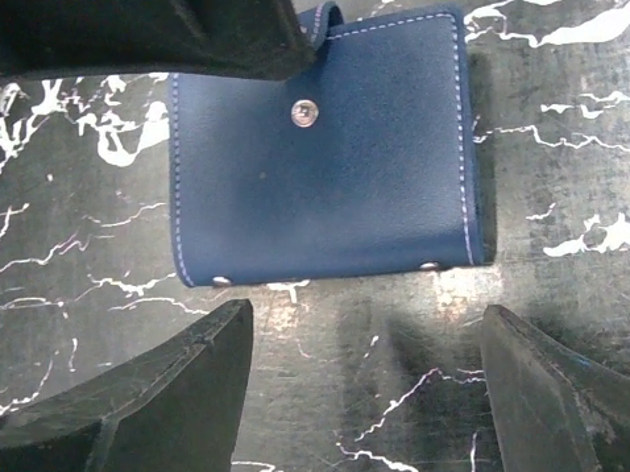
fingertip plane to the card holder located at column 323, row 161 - 0.054 metres
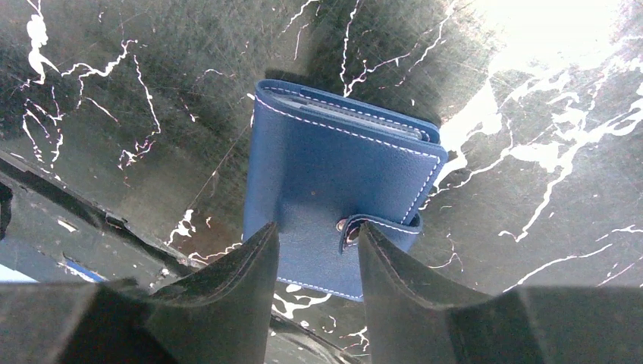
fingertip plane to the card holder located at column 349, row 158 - 0.008 metres
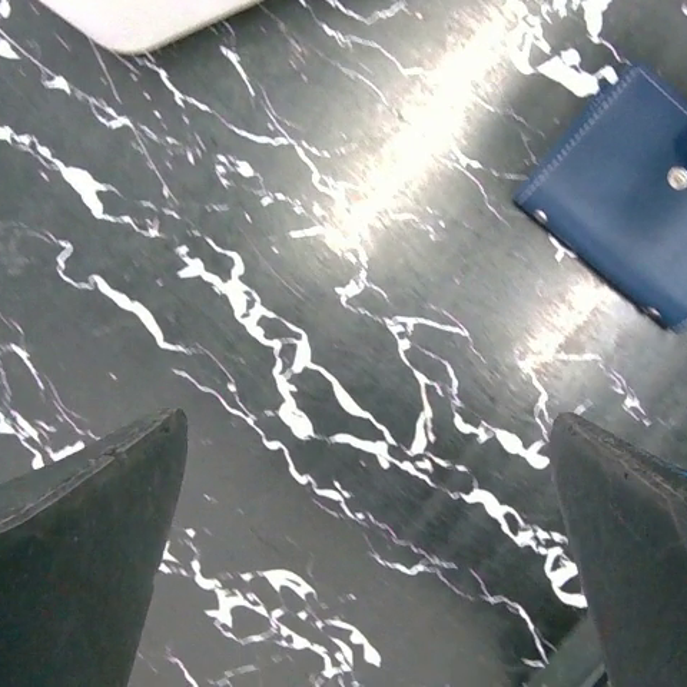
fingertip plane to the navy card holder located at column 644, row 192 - 0.155 metres
